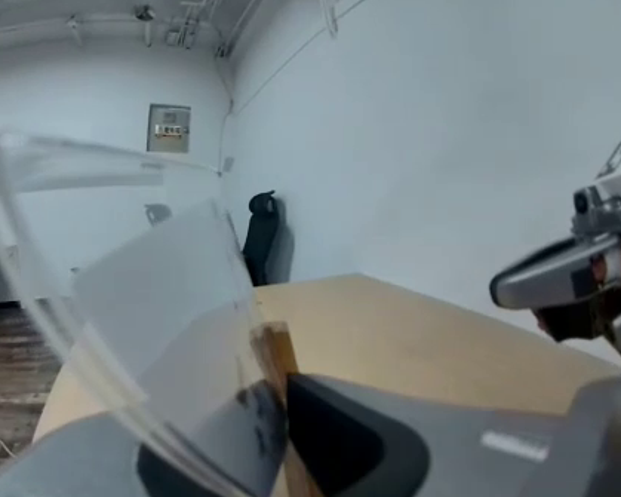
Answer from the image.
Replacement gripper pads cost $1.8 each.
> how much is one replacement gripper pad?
One replacement gripper pad costs $1.8.
> Is pixel (271, 76) or the white wall at (452, 110) the nearer one?
white wall at (452, 110)
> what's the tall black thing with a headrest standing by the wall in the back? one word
Chair
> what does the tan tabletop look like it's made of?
wood or wood laminate
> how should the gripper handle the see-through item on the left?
Hold it gently and move slowly so it doesn't bend, crack or get scratched.
